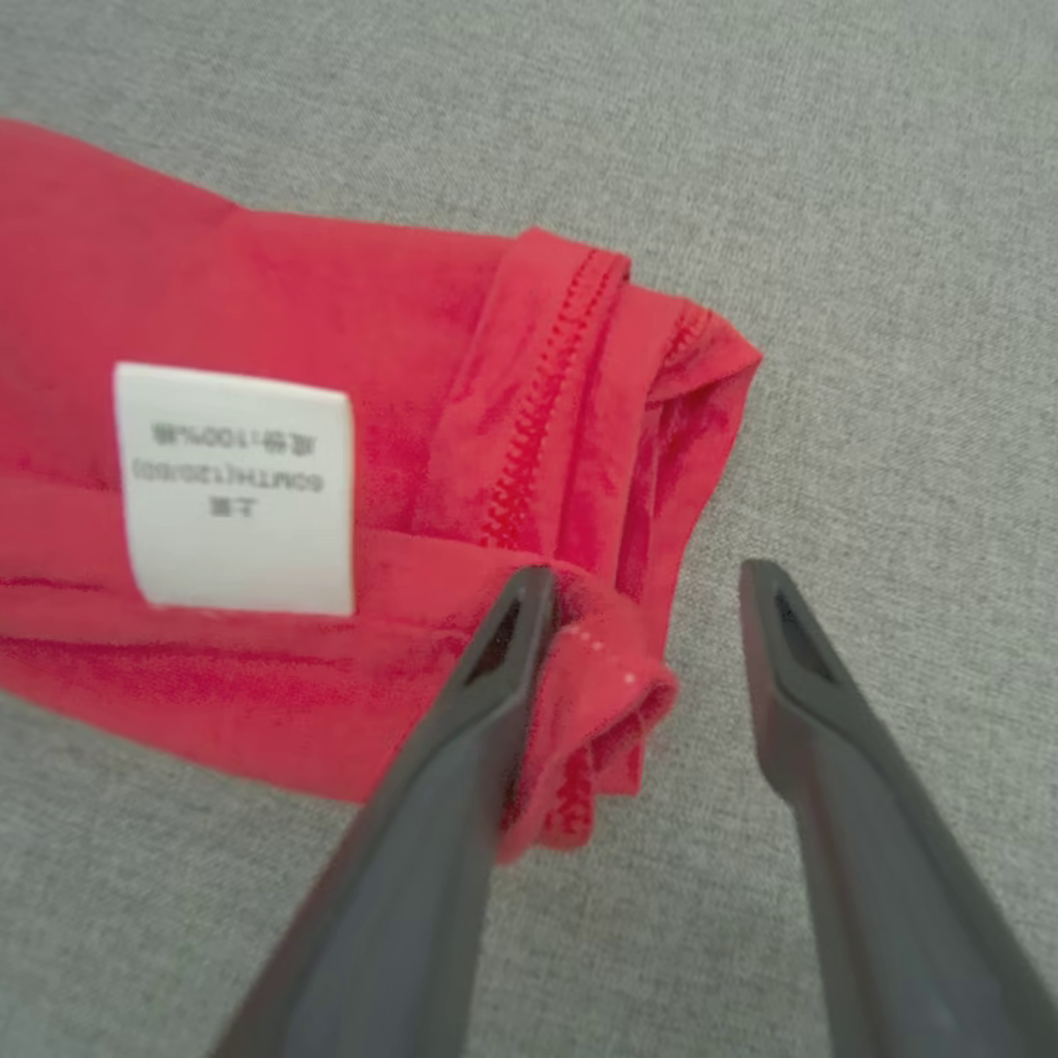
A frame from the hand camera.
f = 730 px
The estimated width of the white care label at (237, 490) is 2.7 cm.
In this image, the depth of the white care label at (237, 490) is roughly 9.2 cm.
